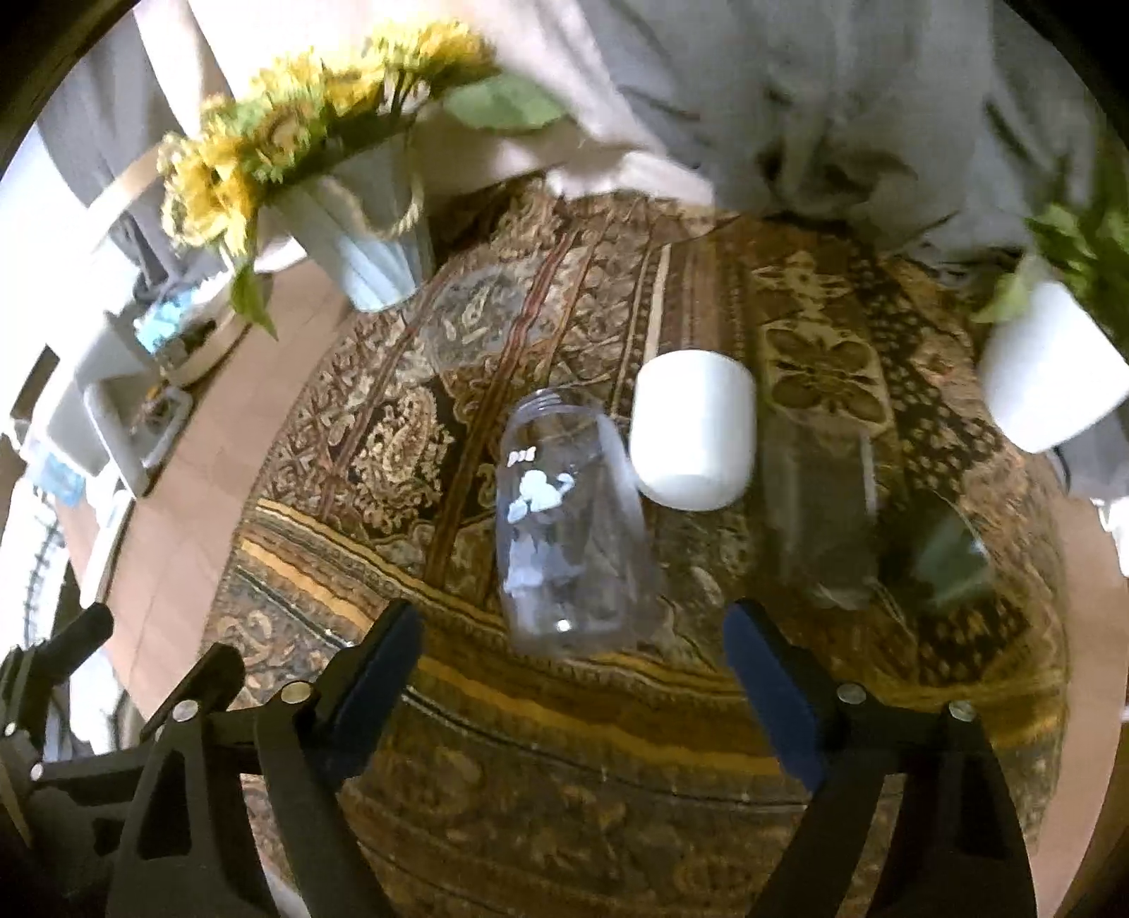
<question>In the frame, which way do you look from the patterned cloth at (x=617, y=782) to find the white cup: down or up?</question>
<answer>Up</answer>
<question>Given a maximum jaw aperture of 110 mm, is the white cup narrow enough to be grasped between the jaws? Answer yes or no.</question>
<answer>Yes</answer>
